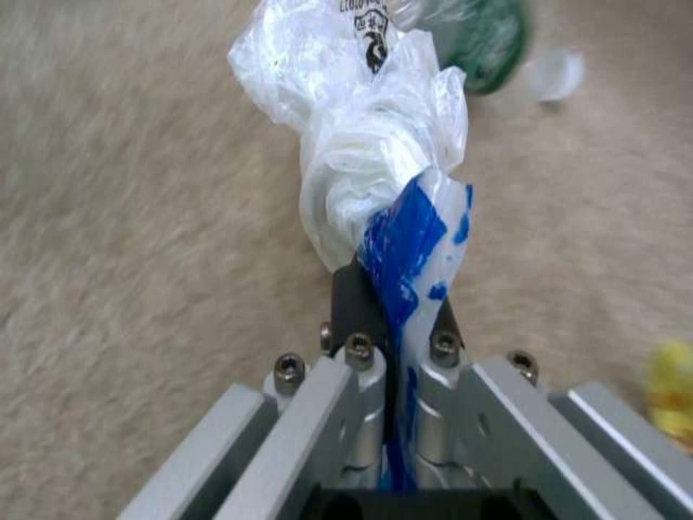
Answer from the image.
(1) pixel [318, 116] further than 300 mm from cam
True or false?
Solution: false
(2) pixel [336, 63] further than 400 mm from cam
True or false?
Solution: false
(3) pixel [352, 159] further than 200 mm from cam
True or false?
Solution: false
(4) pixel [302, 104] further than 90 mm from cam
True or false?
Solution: true
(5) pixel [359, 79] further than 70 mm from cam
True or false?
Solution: true
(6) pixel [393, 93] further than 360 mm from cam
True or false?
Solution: false
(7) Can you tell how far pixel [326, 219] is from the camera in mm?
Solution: 152 mm
